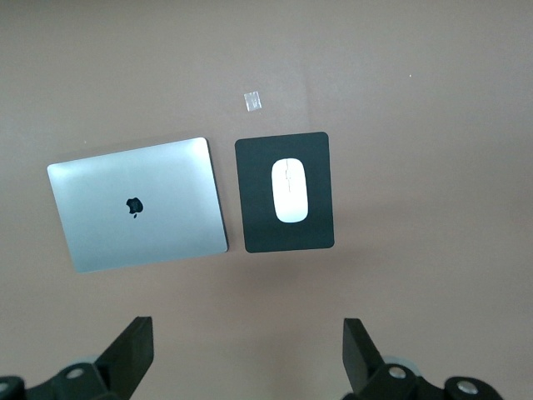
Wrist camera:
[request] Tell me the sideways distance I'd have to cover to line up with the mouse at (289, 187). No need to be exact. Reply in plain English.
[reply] Taken left-right from the claw, the mouse at (289, 187) is located 0.05 m right.
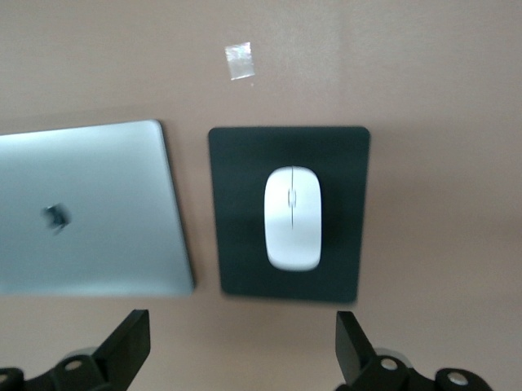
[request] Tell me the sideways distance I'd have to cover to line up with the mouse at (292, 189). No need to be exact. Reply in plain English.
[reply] Taken left-right from the claw, the mouse at (292, 189) is located 0.04 m right.
